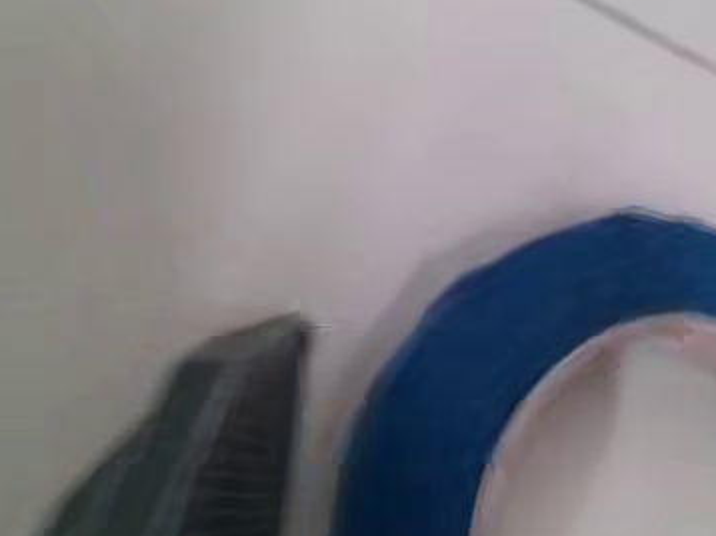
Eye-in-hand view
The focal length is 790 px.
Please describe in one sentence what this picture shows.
The picture shows a blue ring-shaped object resembling a roll of tape on a pale surface, with a dark gripper finger beside it and a thin dark line in the upper right corner.
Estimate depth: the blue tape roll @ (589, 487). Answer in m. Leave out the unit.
0.107
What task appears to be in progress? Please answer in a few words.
Possibly reaching for a roll of tape.
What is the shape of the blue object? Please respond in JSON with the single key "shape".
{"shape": "ring"}
